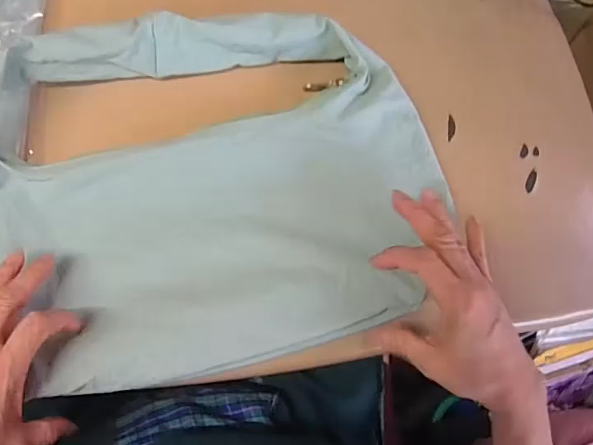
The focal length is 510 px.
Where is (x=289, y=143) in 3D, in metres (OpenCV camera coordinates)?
(-0.005, -0.061, 0.391)

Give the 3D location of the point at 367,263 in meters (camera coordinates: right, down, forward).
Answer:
(0.054, 0.030, 0.376)

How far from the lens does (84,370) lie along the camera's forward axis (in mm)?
306

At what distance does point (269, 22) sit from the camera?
15.46 inches

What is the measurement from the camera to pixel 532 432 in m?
0.310

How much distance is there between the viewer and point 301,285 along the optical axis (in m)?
0.365

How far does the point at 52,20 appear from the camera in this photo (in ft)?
1.302

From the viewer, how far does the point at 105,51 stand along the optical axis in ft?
1.179

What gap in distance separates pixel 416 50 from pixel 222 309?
0.307 meters

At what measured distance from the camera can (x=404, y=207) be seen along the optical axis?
36.7 cm

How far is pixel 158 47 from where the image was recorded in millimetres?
382

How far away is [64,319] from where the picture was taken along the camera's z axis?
294mm

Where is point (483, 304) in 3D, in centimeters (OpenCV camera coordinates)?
(12.8, 5.3, 32.0)

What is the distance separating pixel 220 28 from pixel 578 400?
60.2cm

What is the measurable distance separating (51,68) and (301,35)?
0.205 m

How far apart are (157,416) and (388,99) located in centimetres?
32.6
